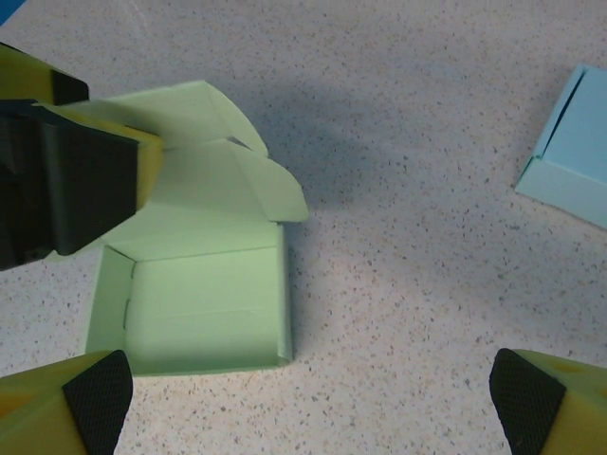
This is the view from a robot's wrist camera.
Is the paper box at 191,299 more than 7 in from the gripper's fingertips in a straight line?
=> yes
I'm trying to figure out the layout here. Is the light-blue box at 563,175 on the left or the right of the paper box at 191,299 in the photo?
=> right
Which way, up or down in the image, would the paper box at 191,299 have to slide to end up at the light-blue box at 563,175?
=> up
